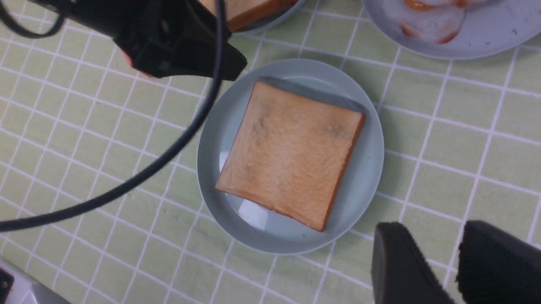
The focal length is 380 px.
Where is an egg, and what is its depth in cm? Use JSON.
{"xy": [429, 22], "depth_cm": 35.5}
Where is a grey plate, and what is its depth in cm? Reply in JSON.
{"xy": [265, 230], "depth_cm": 37.3}
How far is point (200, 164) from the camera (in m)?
0.393
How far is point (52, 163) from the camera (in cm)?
48.2
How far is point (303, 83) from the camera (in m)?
0.388
